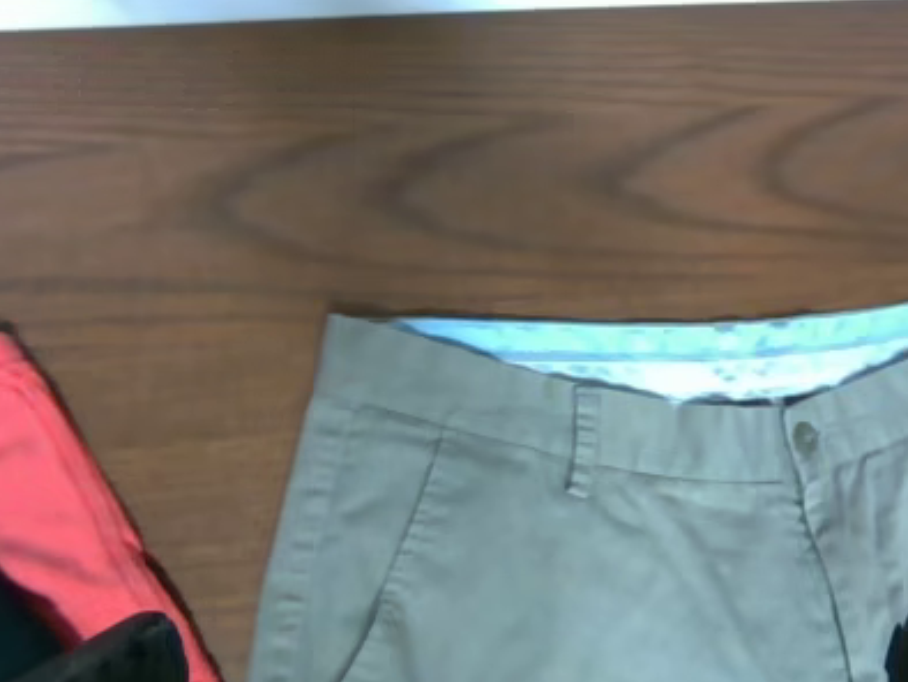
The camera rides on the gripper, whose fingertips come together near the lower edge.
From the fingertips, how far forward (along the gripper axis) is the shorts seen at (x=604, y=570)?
0.206 meters
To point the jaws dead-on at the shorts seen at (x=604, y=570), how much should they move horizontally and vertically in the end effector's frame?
0.030 meters right; 0.160 meters down
